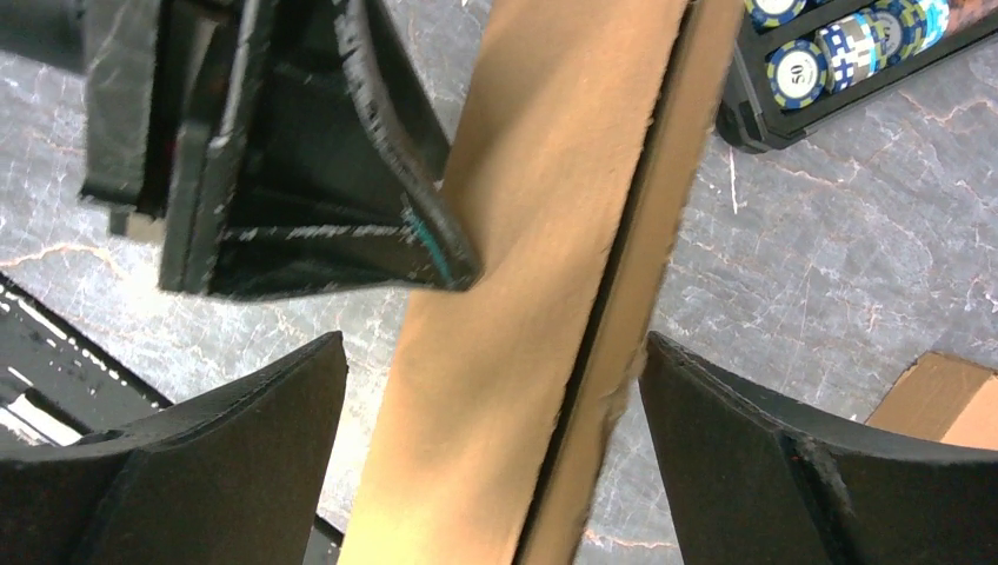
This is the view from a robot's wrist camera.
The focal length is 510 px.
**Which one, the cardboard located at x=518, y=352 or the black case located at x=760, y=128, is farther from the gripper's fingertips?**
black case

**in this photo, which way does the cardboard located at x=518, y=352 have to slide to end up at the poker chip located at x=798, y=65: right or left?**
right

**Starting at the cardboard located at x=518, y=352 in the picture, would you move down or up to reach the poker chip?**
up

